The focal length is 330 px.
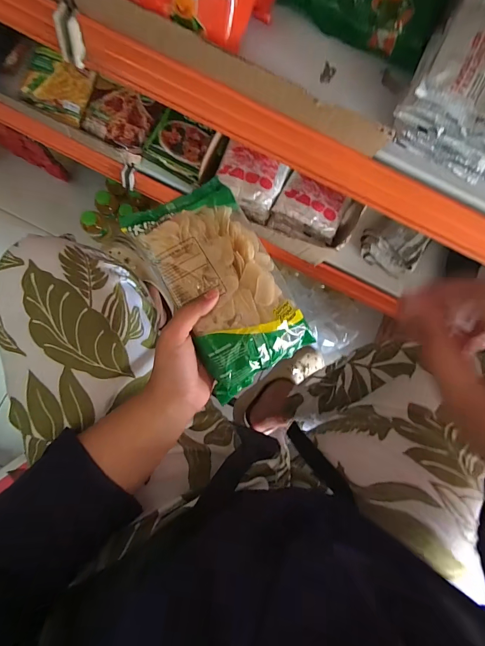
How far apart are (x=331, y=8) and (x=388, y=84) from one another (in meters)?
0.07

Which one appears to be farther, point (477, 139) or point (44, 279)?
point (44, 279)

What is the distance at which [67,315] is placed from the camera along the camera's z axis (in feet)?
1.04

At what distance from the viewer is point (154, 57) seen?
0.23 m

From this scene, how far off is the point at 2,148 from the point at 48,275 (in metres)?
0.69

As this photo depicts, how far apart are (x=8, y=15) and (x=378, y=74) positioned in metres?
0.31

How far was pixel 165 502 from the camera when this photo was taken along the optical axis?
1.150ft

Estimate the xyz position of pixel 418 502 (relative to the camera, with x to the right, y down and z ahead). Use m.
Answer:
(0.200, 0.203, 0.428)

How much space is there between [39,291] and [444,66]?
0.37 m

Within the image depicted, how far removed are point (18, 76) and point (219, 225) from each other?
0.40 meters

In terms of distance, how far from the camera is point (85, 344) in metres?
0.32

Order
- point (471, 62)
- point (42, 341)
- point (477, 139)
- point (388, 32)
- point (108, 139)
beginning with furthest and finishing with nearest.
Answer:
point (108, 139)
point (42, 341)
point (388, 32)
point (477, 139)
point (471, 62)

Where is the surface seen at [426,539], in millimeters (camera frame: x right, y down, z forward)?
(201, 236, 418)

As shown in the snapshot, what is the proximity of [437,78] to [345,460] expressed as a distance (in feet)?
1.39

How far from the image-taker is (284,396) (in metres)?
0.71

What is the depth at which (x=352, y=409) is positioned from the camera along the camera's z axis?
527 mm

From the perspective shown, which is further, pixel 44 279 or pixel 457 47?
pixel 44 279

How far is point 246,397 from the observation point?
0.78m

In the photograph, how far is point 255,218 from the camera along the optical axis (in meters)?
0.43

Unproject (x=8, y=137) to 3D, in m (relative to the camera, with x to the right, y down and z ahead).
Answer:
(-0.557, -0.441, 0.690)

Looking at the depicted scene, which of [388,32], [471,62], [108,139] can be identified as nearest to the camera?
[471,62]

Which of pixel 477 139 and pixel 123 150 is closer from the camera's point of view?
pixel 477 139

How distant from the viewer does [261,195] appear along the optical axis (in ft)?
1.30
